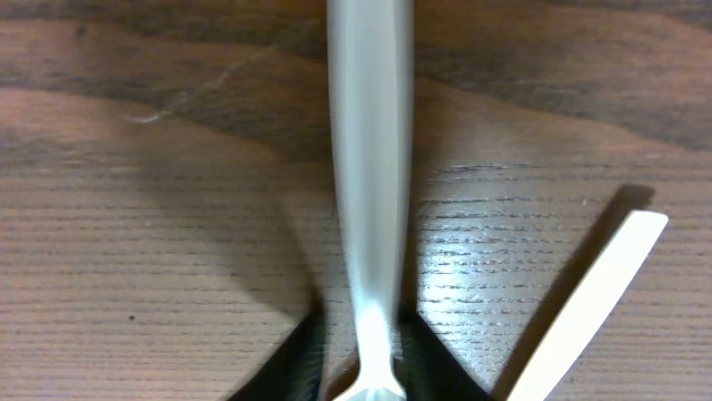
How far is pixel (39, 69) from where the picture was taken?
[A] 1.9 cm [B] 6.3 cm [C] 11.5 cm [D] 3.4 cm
B
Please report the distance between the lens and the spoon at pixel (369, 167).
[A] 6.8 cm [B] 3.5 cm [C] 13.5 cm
A
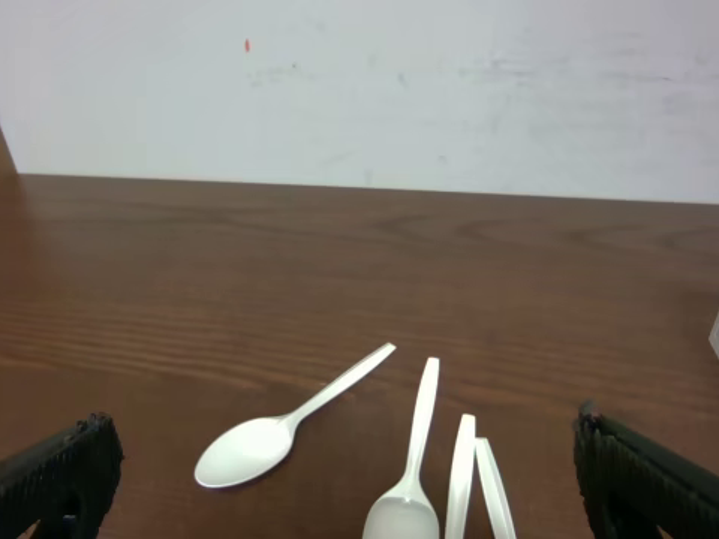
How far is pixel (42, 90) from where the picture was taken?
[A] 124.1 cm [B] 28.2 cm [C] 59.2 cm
C
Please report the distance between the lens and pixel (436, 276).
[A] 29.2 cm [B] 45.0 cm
B
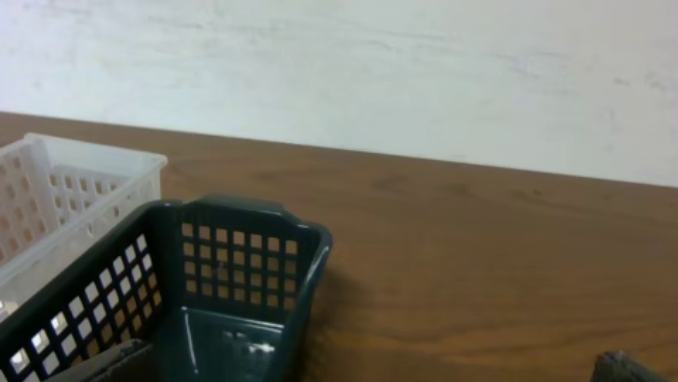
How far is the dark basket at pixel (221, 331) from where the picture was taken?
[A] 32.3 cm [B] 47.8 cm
A
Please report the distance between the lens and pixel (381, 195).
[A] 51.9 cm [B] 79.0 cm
A
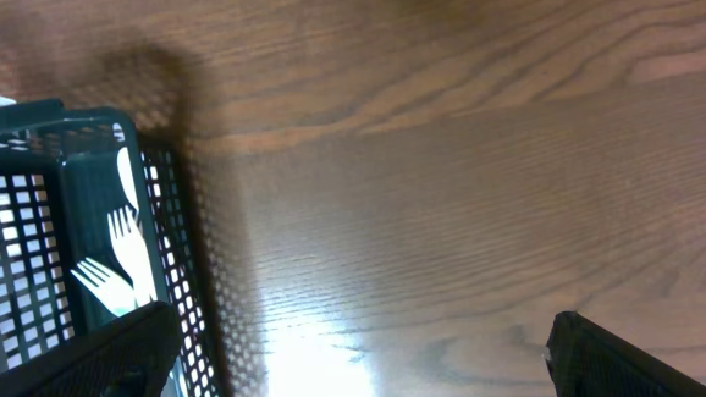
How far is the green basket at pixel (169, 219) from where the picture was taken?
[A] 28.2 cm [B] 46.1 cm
A
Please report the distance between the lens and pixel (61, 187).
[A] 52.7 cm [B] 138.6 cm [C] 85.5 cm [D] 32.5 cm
D
